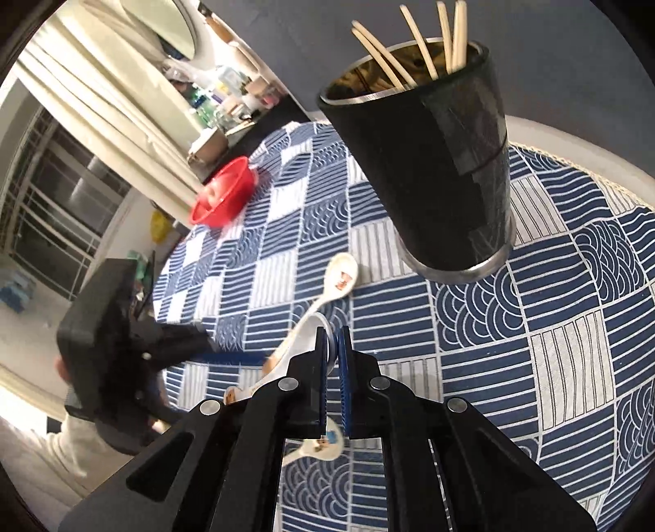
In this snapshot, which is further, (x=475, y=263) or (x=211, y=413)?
(x=475, y=263)

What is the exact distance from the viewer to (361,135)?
0.110 meters

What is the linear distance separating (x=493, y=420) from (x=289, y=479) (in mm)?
183

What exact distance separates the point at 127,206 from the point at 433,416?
2.938 meters

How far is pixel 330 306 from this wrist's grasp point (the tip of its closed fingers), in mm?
118

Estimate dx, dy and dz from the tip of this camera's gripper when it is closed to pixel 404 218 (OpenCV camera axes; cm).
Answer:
(5.1, -7.3, 3.2)

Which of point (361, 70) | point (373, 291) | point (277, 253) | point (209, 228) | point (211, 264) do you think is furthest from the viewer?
point (209, 228)

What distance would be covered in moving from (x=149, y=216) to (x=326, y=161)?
262.5 centimetres

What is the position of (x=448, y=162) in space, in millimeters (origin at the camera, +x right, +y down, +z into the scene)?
(57, -52, 101)

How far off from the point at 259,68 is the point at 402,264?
0.645 metres

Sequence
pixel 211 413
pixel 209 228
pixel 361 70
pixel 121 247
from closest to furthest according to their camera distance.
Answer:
pixel 211 413
pixel 361 70
pixel 209 228
pixel 121 247

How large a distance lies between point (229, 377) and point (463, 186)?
1.011 ft

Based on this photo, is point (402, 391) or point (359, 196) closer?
point (402, 391)

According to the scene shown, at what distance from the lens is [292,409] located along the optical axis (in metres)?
0.072

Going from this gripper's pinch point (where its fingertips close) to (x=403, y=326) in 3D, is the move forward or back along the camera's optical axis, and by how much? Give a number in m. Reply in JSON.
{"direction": "forward", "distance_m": 0.068}

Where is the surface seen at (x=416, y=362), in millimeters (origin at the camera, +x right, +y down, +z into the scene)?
(69, 69, 177)

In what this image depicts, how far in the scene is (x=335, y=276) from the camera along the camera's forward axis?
0.253 meters

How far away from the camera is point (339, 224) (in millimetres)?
296

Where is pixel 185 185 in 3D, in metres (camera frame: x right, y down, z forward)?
(-0.679, -0.416, 1.028)

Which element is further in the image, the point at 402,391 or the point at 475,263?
the point at 475,263

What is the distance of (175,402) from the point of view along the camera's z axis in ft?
1.025

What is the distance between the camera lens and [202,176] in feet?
2.027

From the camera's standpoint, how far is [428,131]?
0.295ft

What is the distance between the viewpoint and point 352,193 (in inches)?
12.26

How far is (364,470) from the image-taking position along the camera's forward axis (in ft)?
0.495

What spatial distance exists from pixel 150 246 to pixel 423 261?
287.0cm

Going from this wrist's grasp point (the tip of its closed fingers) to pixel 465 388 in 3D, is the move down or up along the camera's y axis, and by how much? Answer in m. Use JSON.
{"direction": "down", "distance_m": 0.046}
